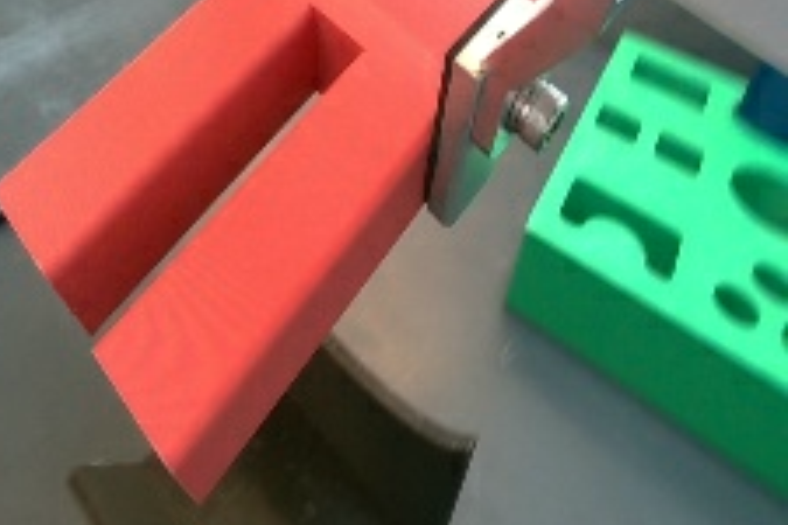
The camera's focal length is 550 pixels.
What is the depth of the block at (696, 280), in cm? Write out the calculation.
Actual size ≈ 18.1 cm
Endpoints: (639, 393), (768, 141)
Size in pixels = √((768 − 639)² + (393 − 141)²) = 283 px
Depth = focal length × actual size / size in pixels = 550 × 18.1 / 283 = 35.2 cm
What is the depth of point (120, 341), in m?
0.106
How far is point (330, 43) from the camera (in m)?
0.142
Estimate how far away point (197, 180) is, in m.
0.135
